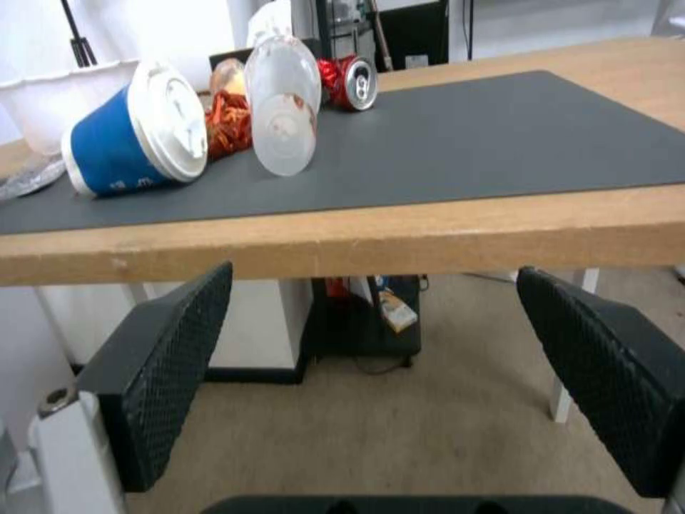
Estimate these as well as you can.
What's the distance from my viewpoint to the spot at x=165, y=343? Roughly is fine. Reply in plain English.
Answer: That's 8 centimetres.
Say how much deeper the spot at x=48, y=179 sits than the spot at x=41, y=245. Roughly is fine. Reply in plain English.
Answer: By about 14 centimetres.
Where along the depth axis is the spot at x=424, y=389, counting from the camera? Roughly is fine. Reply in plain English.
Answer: 108 centimetres, roughly.
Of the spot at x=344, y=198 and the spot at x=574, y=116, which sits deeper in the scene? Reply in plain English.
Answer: The spot at x=574, y=116 is further away.
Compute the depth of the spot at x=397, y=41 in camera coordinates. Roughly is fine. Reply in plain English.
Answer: 254 centimetres or so.
